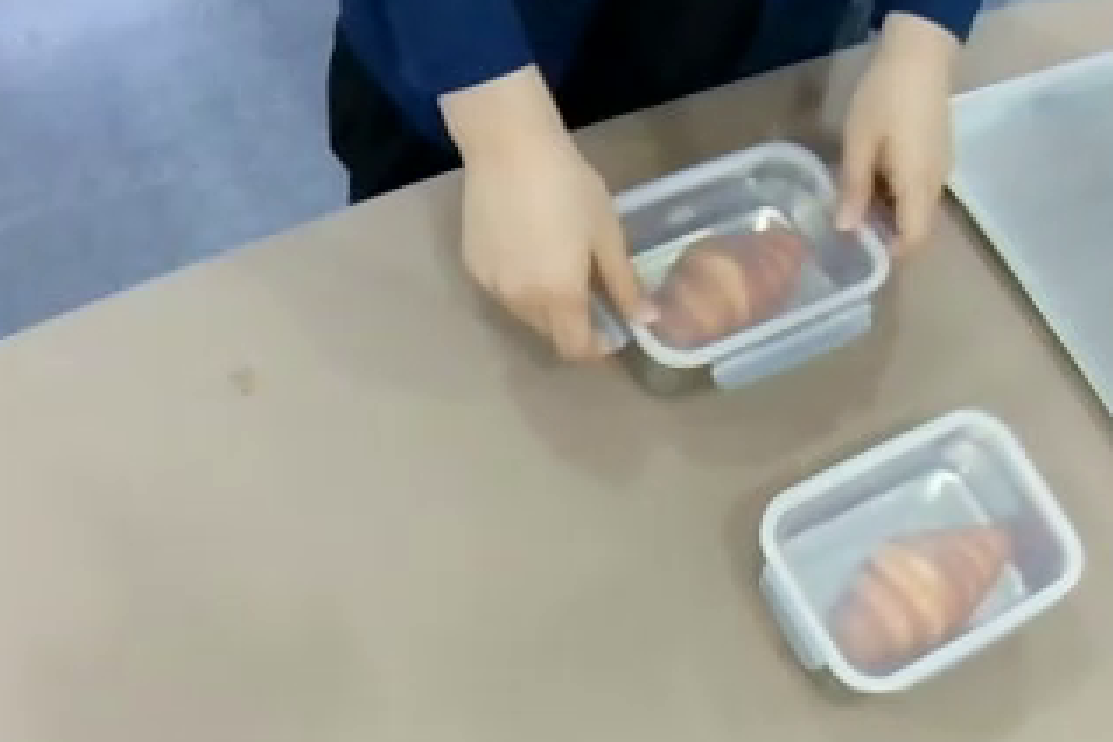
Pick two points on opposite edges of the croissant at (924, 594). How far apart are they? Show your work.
Actual size ~ 6.8 cm
Edges: (897, 539), (947, 639)
Size in pixels = sqrt((947 - 897)**2 + (639 - 539)**2) = 112 px
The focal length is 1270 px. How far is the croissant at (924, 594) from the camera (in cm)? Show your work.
Depth = focal length * actual size / size in pixels = 1270 * 6.8 / 112 = 77.1 cm
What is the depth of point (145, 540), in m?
0.76
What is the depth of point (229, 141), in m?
2.00
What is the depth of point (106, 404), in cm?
80.3
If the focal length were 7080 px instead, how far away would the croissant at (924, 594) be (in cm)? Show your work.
Depth = focal length * actual size / size in pixels = 7080 * 6.8 / 112 = 429.9 cm
